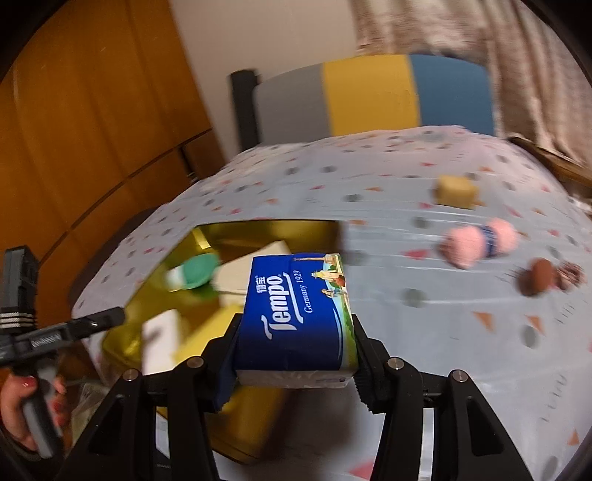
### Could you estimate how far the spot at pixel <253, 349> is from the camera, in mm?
90 millimetres.

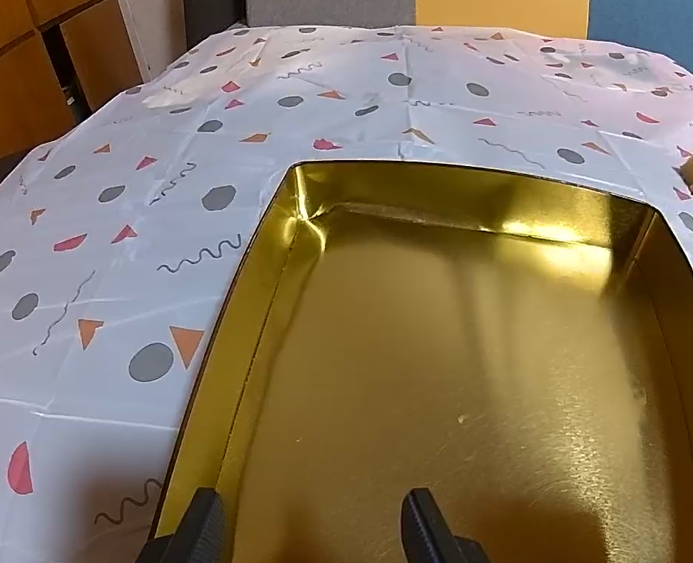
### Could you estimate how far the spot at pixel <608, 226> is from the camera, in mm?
303 millimetres.

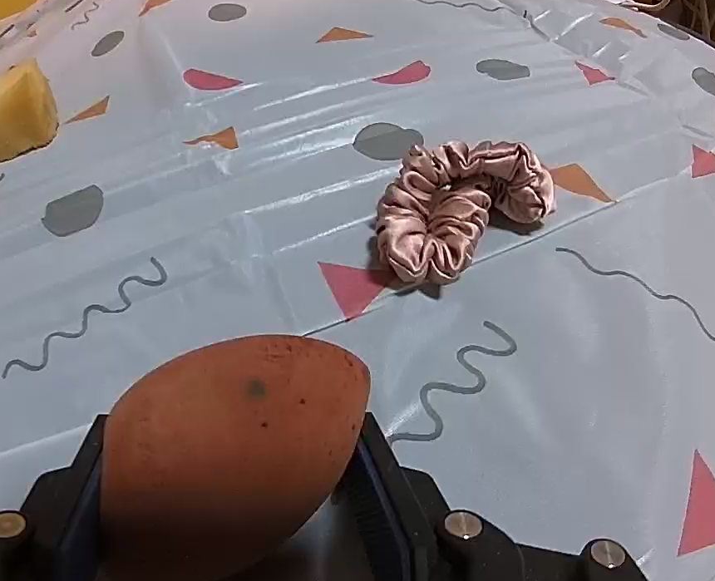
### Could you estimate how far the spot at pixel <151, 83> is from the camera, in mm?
270 millimetres.

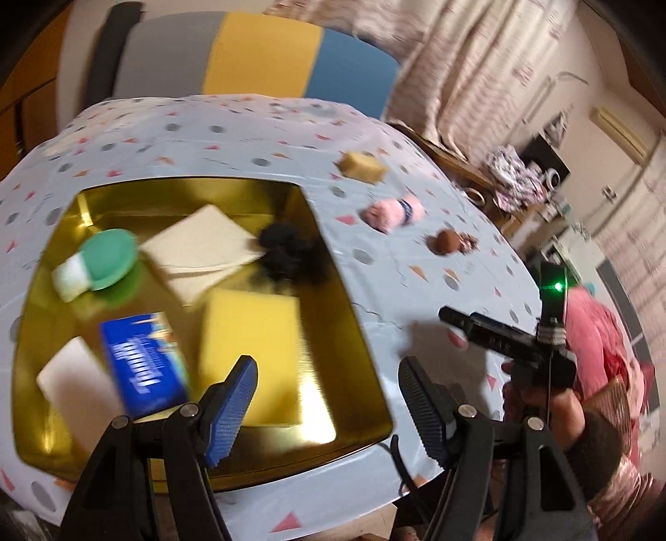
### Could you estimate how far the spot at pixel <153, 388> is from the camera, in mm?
123 millimetres.

